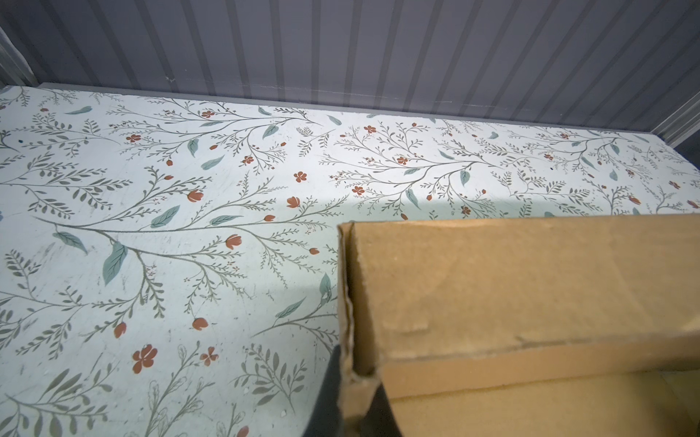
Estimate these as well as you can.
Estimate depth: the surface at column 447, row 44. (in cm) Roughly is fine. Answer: 38
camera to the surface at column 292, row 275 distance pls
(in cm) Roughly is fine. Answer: 23
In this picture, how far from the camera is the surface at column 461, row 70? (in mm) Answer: 417
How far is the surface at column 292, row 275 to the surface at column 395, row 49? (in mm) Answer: 356
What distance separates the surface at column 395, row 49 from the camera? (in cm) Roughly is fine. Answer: 38
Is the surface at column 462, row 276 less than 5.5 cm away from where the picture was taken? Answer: no
